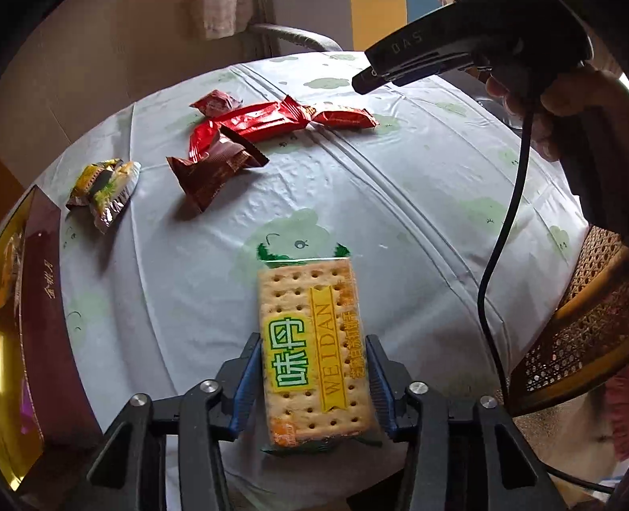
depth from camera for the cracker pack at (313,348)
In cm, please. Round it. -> 10
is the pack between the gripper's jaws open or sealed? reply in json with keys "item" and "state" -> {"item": "cracker pack", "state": "sealed"}
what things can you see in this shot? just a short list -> cracker pack, wrapped candies, table with a cover, box, chair, black gripper, cable, a hand
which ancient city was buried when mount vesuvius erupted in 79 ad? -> pompeii was buried by the eruption, along with nearby herculaneum.
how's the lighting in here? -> fairly soft, with dimmer edges
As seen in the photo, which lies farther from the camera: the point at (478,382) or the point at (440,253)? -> point at (440,253)
